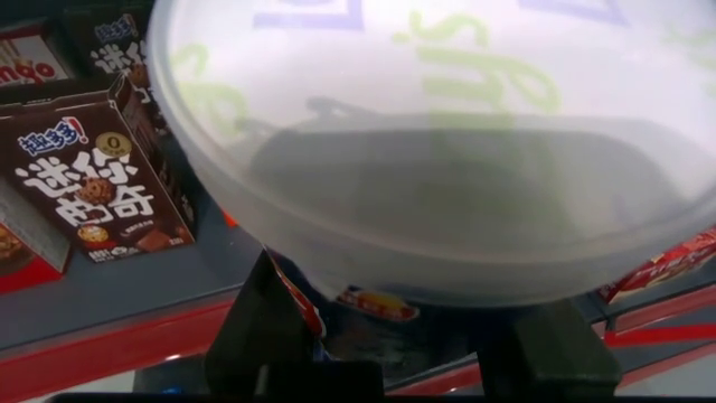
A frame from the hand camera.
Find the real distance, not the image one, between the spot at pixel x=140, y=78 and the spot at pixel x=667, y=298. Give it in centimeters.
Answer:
Approximately 88.7 cm.
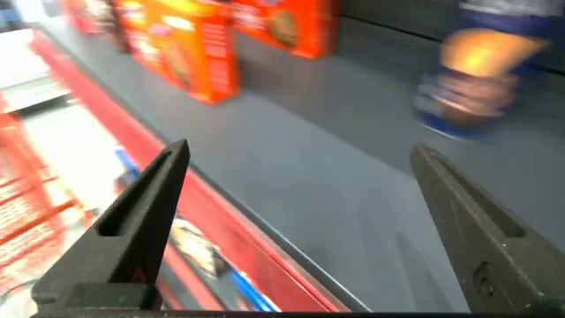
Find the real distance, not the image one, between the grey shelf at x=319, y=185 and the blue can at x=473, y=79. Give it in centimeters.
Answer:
Approximately 18.6 cm.
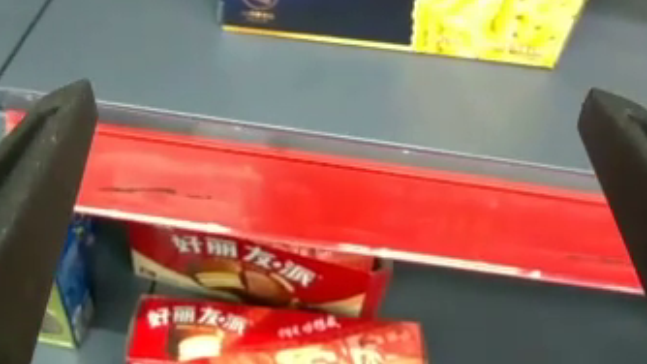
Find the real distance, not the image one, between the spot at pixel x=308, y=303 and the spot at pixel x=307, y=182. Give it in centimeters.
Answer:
Approximately 38.9 cm.
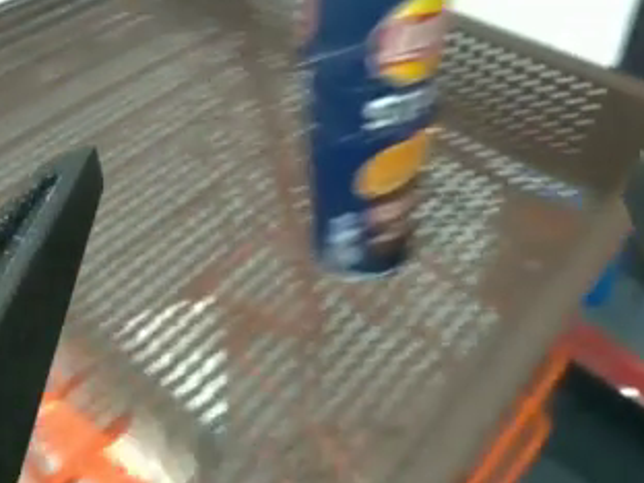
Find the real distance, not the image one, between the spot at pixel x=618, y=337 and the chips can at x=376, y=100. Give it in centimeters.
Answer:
Approximately 56.2 cm.
